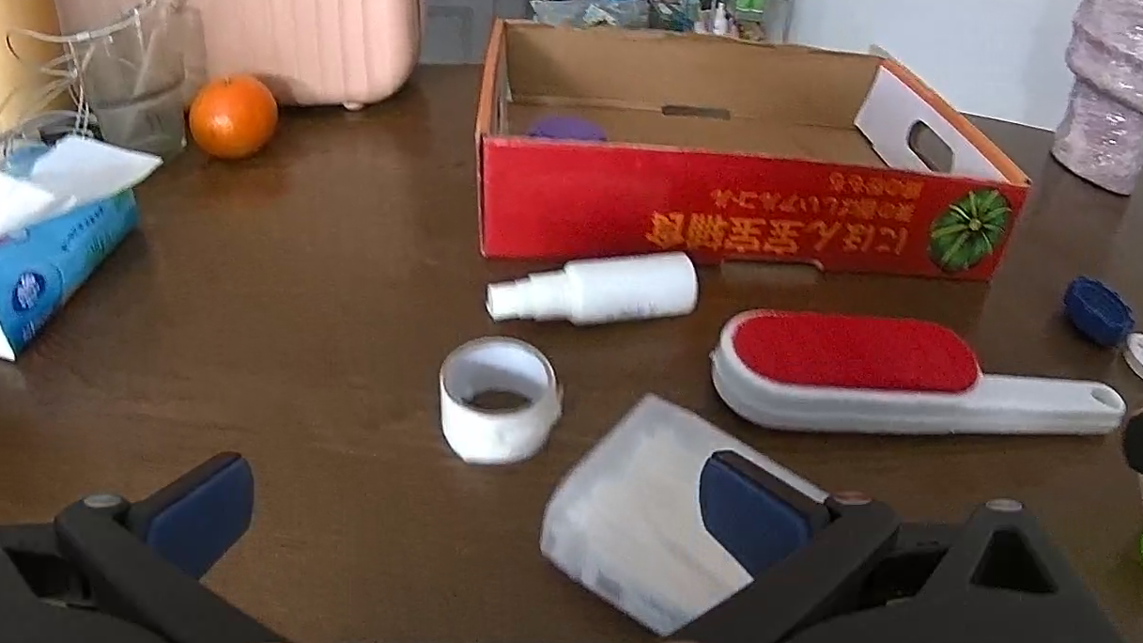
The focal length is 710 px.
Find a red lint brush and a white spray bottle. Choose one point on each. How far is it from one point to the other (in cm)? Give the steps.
Red lint brush: at (897, 379), depth: about 25.2 cm
White spray bottle: at (596, 291), depth: about 31.4 cm
Gap across the image: about 12.5 cm
Depth gap = 31.4 - 25.2 = 6.2 cm
Straight-line distance = sqrt(gap across the image^2 + depth gap^2) = sqrt(12.5^2 + 6.2^2) = 14.0 cm
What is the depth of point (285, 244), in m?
0.384
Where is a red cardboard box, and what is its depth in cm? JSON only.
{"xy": [747, 214], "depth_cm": 34.2}
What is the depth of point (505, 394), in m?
0.285
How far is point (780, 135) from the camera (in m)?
0.513
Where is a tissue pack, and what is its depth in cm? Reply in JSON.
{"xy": [14, 261], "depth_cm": 29.6}
